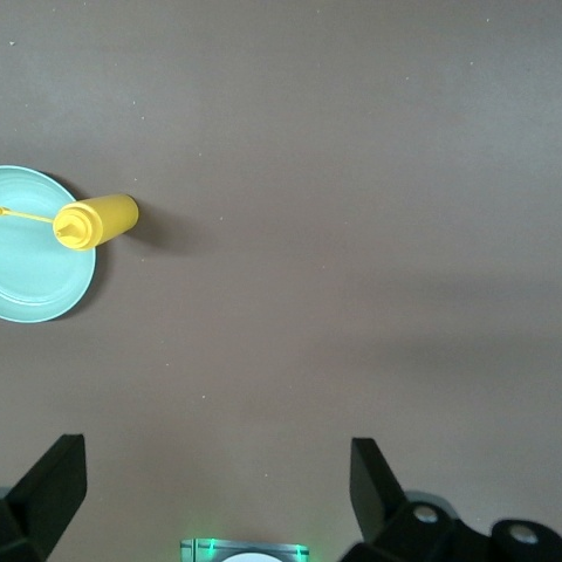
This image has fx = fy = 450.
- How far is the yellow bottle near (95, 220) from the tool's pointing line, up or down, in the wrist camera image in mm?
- 87 mm up
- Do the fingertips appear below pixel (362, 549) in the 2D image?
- no
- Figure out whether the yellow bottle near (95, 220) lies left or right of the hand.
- left
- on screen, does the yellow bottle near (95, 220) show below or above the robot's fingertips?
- above
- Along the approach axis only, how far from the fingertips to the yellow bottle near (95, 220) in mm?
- 280 mm
